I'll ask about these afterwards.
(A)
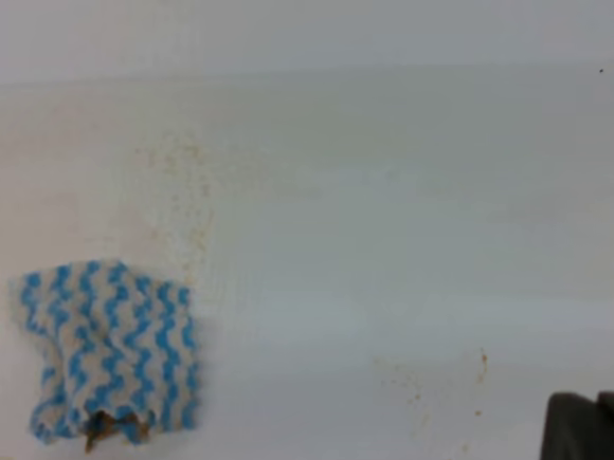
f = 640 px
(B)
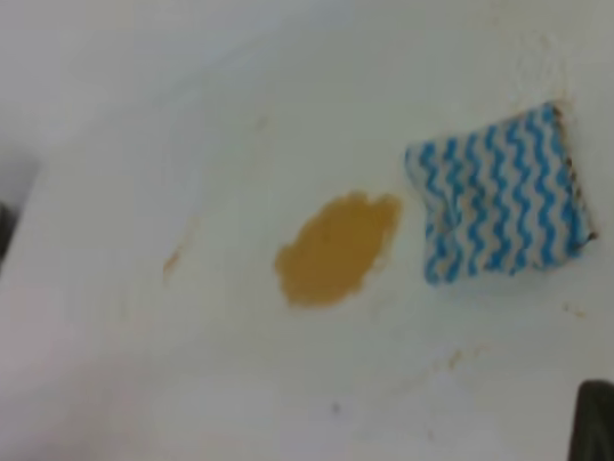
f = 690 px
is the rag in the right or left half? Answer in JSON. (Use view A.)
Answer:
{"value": "left"}
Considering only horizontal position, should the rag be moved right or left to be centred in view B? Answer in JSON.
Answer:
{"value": "left"}
